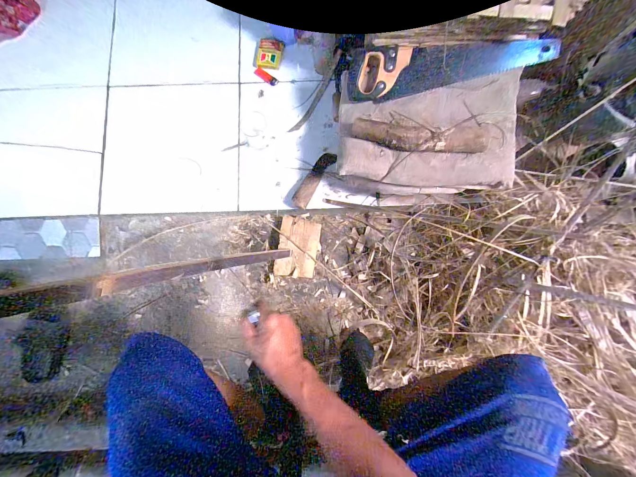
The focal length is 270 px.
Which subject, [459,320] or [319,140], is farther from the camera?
[319,140]

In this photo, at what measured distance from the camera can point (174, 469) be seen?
1.245 feet

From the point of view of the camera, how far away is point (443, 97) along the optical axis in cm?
60.5

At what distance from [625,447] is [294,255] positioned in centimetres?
86.8

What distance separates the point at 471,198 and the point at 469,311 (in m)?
0.29

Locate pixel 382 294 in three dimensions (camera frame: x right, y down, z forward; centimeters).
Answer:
(18.6, 16.2, 77.1)

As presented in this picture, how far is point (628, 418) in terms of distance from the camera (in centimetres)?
55.8

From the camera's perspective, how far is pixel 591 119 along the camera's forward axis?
1.983 ft

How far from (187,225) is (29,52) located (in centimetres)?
76.0

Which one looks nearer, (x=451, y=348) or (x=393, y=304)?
(x=451, y=348)

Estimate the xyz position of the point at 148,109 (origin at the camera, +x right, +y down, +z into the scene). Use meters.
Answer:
(-0.507, -0.387, 0.802)

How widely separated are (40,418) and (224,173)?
0.83 m

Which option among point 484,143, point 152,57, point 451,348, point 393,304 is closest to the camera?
point 484,143

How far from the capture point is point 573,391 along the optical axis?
1.889 feet

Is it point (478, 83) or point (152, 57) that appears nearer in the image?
point (478, 83)

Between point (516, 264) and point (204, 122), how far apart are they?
0.92 m

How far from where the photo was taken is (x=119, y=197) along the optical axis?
2.508ft

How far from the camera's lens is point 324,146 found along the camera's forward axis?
77.1 centimetres

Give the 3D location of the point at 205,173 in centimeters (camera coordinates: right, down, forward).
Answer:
(-32.4, -18.7, 77.0)

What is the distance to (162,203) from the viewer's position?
30.54 inches

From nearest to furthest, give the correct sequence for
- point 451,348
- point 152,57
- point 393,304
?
point 451,348, point 393,304, point 152,57

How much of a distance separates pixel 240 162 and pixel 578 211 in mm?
825

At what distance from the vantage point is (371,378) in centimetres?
74.5
